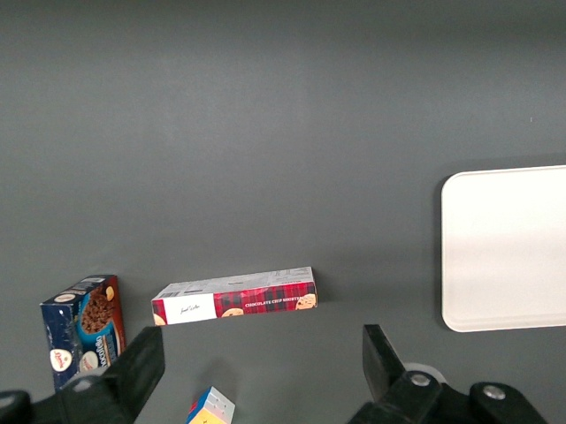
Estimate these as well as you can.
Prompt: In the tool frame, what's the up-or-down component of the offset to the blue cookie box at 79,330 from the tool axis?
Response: Down: 15.8 cm.

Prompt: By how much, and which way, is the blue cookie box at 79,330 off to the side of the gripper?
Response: Left: 27.5 cm.

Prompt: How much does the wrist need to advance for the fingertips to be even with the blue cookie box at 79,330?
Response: 29.3 cm.

